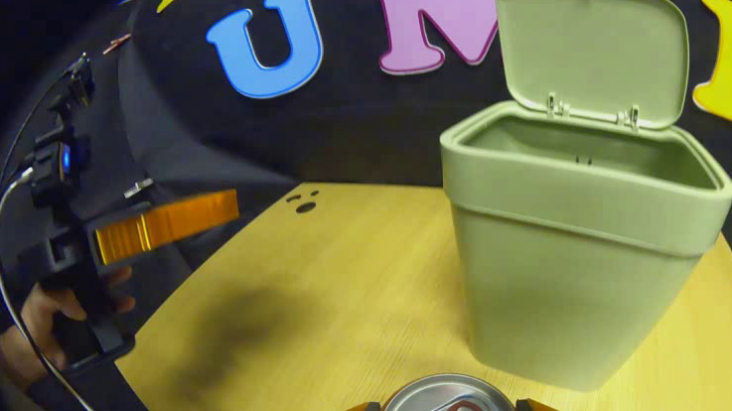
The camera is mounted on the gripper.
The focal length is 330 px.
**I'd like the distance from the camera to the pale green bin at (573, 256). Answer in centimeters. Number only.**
16.8

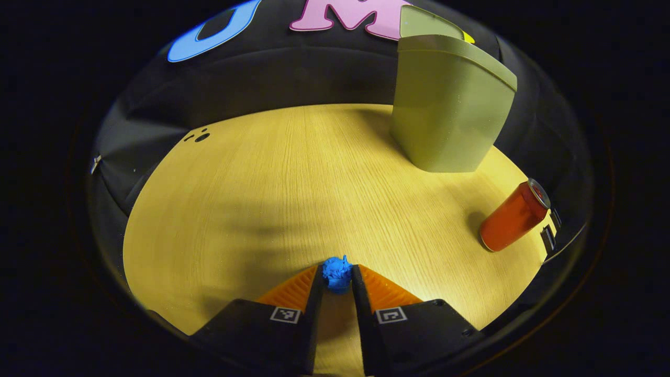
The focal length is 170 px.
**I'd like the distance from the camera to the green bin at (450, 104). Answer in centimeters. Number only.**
15.4

